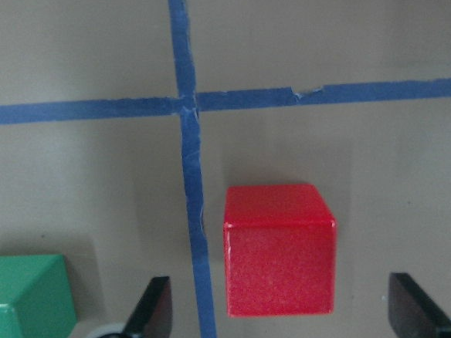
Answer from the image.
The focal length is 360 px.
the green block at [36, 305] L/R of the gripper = left
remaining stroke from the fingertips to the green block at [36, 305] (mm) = 14
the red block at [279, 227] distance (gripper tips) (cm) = 2.8
